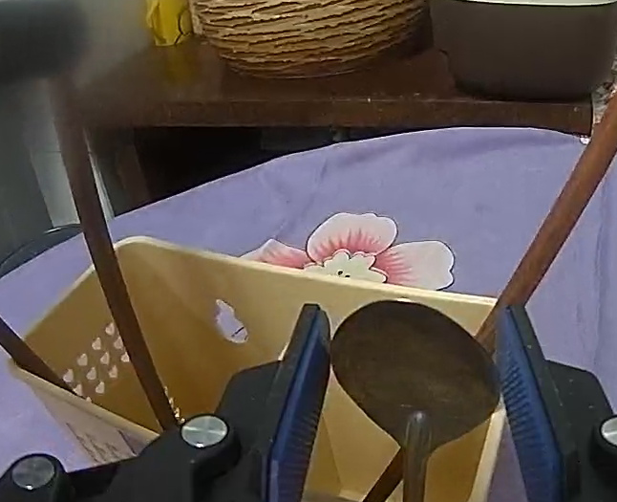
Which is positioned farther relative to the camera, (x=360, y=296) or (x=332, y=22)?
(x=332, y=22)

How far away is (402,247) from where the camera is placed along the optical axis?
0.431 m

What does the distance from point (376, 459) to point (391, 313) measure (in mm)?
108

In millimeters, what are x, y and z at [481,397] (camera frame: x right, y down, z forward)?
(35, 32, 117)

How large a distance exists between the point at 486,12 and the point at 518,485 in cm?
49.3

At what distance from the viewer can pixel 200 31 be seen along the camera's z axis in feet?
3.454

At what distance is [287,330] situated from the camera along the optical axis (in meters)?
0.197

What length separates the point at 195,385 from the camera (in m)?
0.229

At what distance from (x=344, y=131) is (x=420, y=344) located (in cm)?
84.5

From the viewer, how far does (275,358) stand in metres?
0.207

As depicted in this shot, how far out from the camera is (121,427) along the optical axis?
0.145 m

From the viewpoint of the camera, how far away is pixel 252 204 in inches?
19.74

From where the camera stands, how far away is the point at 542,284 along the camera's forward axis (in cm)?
36.8

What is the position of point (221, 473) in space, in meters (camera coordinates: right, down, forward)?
(-0.014, 0.033, 0.082)

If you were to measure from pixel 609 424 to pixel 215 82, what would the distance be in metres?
0.819

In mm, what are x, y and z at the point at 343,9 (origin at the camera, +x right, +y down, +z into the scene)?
(38, -303, 694)

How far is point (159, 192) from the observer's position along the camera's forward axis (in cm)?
97.1

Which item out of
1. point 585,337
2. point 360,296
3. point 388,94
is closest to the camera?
point 360,296

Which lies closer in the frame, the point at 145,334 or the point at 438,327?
the point at 438,327

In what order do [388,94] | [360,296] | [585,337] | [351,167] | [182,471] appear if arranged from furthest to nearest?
[388,94]
[351,167]
[585,337]
[360,296]
[182,471]

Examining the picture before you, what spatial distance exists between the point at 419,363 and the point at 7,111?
3.469 feet

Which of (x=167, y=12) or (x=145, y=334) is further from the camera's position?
(x=167, y=12)

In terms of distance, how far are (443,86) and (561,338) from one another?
17.76 inches
